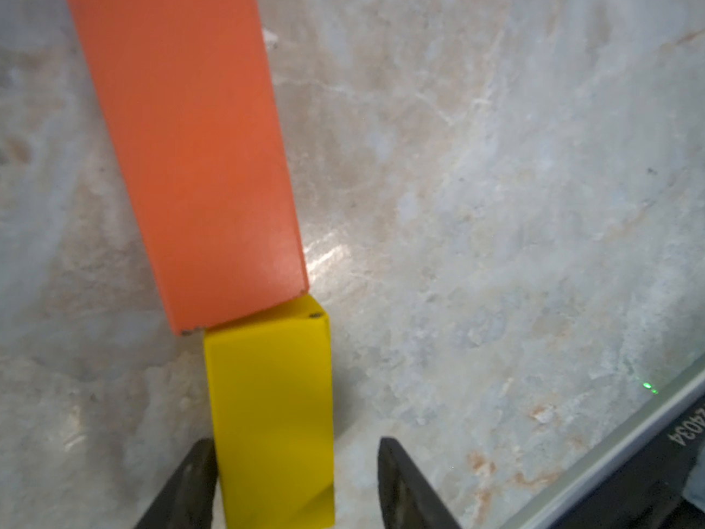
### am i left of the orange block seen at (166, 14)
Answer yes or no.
No

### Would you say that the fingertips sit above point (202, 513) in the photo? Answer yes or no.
Yes

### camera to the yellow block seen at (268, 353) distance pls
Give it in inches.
Roughly 3.1 inches

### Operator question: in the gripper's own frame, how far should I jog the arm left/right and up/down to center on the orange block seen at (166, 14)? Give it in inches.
0.9 inches left, 3.7 inches up

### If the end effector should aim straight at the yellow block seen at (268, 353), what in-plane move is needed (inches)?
0.3 inches left, 1.3 inches up

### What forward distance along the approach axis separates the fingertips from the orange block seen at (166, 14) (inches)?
Roughly 0.3 inches

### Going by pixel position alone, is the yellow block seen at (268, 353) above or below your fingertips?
Above

